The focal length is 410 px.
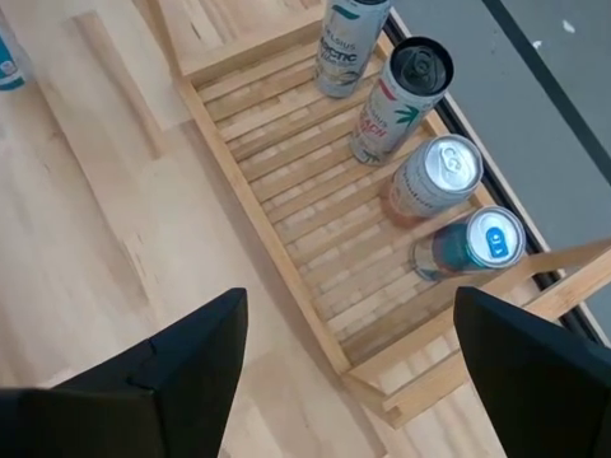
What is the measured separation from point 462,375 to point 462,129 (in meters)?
0.317

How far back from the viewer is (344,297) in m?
0.445

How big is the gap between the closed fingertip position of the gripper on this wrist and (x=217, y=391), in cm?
4.2

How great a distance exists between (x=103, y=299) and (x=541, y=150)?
148.1cm

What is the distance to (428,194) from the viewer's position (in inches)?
14.37

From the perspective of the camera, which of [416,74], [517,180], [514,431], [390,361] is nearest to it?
[514,431]

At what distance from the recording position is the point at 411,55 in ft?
1.123

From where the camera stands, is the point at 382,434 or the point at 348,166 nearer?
the point at 382,434

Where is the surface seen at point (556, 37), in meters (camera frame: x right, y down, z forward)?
(0.955, -0.727, 1.540)

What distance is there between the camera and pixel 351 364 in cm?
43.1

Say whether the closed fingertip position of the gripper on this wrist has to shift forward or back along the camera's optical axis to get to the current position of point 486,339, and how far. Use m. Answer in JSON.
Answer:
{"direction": "back", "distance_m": 0.020}

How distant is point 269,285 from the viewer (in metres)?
0.445

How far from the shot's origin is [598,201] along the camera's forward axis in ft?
4.641

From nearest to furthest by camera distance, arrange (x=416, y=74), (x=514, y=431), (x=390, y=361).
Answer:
1. (x=514, y=431)
2. (x=416, y=74)
3. (x=390, y=361)

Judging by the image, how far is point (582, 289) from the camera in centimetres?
30.0

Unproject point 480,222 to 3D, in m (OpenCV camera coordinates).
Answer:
(0.144, -0.006, 0.337)

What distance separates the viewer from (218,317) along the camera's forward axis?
0.086 meters

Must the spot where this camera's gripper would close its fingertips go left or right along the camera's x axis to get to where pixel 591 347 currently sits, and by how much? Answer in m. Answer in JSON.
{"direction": "right", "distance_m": 0.035}

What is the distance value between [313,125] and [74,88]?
272mm

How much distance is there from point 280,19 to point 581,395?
0.546 metres

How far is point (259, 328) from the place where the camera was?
1.423ft

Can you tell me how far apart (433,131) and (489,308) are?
0.436m

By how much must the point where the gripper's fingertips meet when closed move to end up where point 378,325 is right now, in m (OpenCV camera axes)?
(0.065, 0.084, 0.334)

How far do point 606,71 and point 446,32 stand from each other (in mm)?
650

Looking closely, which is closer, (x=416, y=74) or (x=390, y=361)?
(x=416, y=74)

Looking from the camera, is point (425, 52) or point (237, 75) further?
point (237, 75)

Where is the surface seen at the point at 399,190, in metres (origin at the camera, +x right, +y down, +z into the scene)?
(0.092, -0.038, 0.406)
